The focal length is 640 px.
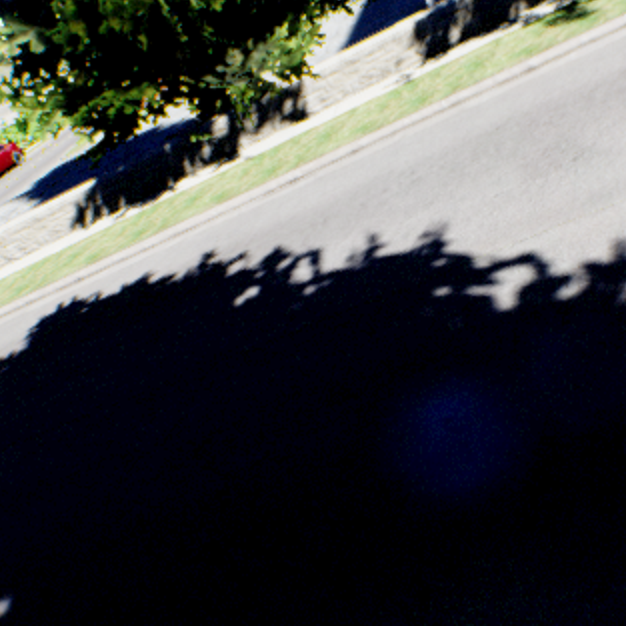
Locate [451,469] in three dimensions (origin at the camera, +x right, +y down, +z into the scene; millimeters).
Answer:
(821, 905, 3662)

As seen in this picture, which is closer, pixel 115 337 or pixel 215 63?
pixel 115 337

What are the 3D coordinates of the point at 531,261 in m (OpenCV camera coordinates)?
(1.73, -0.40, 4.80)

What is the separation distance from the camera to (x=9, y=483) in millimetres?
6726

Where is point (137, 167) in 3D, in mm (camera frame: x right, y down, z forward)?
(-3365, -2933, 13523)

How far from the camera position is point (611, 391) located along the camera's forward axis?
3.40m

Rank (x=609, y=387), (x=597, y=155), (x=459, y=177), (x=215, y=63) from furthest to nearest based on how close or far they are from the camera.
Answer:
(x=215, y=63)
(x=459, y=177)
(x=597, y=155)
(x=609, y=387)

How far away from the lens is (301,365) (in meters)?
5.48

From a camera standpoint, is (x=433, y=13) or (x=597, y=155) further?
(x=433, y=13)

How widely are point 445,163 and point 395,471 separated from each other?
4497 mm

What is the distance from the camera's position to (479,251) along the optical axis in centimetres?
534

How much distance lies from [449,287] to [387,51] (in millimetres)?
7681

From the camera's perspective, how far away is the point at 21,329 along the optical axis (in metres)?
11.1

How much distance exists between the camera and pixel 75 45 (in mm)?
12456

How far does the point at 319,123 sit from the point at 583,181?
278 inches

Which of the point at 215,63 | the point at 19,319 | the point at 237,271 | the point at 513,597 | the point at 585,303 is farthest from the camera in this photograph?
the point at 215,63

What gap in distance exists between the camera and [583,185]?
17.2 ft

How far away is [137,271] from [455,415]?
24.2 feet

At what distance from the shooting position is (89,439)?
258 inches

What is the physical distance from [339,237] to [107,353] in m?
3.12

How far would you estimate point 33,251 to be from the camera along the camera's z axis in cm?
1515

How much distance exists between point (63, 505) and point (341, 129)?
23.0 feet
